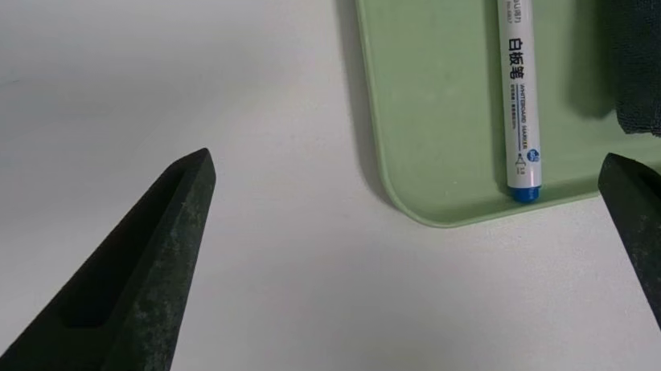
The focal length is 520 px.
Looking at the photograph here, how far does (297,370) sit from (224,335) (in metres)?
0.04

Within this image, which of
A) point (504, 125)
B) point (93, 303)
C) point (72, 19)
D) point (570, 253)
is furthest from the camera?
point (570, 253)

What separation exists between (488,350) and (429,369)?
1.37 inches

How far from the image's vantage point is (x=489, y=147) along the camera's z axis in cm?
25.4

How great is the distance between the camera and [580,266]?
0.28 metres

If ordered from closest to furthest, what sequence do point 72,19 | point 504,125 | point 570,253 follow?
point 72,19 < point 504,125 < point 570,253

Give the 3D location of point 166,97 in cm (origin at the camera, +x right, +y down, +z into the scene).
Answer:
(-7.0, -3.8, 22.8)

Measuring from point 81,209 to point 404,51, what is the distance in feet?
0.52

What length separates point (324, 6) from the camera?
0.23 m

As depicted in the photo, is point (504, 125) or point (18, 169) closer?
point (18, 169)

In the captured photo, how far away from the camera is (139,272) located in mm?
86

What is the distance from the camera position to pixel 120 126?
0.23 metres

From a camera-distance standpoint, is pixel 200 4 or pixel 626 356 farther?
pixel 626 356

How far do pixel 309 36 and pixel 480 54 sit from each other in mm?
83

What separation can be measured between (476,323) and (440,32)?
0.15 metres

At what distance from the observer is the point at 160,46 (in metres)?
0.23

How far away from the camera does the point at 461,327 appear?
0.27m

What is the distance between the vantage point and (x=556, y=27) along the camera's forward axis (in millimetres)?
251

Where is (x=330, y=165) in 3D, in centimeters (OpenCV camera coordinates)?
(0.0, -1.0, 24.5)

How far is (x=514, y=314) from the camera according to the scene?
275 mm

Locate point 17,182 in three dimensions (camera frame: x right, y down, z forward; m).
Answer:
(-0.130, -0.001, 0.224)

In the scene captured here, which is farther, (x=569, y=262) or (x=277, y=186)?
(x=569, y=262)

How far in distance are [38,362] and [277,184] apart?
173mm
